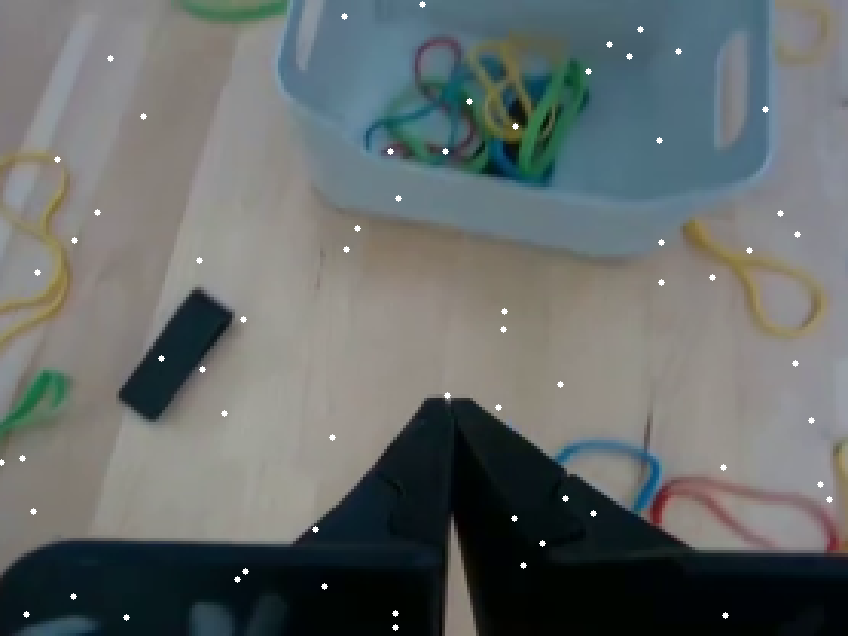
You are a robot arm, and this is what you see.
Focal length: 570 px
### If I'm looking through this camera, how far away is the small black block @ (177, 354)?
Roughly 0.251 m.

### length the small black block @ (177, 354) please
Around 0.059 m long.

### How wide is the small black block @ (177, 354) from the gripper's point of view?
Just about 0.022 m.

